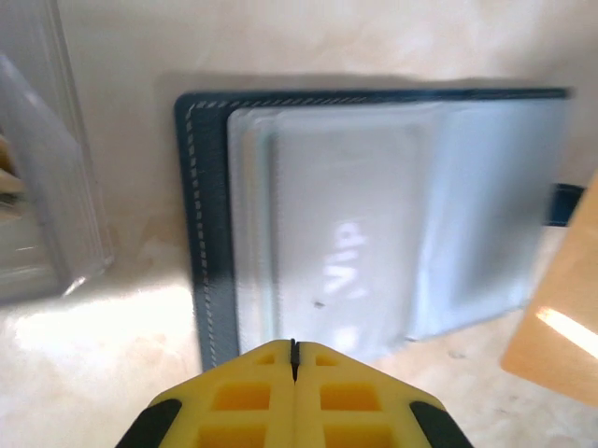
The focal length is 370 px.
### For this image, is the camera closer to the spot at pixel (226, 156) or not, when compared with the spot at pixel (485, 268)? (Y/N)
Y

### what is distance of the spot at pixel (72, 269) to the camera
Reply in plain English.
It's roughly 97 mm from the lens.

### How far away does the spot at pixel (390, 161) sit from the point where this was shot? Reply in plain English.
Around 118 mm.

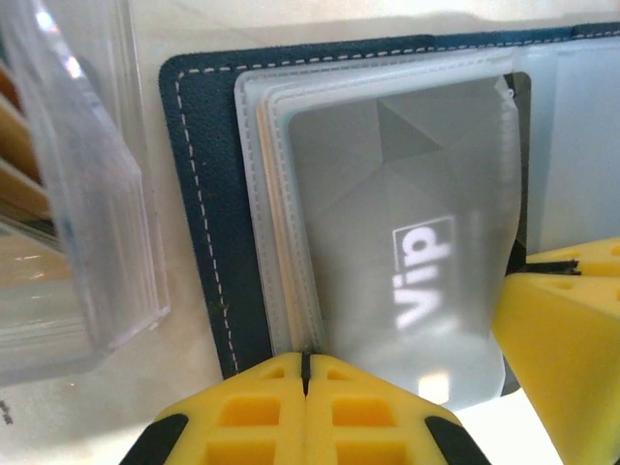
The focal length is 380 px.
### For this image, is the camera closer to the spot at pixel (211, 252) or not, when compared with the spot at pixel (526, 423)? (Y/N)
Y

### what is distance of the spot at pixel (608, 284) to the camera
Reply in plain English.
It's roughly 77 mm from the lens.

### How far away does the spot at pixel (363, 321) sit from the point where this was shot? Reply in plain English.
Around 92 mm.

